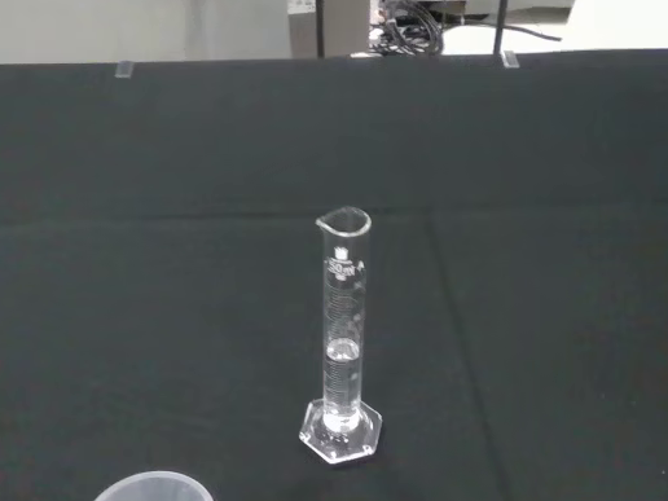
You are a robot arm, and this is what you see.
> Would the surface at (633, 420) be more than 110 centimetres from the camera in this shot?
nope
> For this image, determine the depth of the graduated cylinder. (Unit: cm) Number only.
51.0
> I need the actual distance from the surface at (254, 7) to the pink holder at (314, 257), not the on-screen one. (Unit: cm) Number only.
not in view
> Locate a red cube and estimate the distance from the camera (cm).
not in this picture
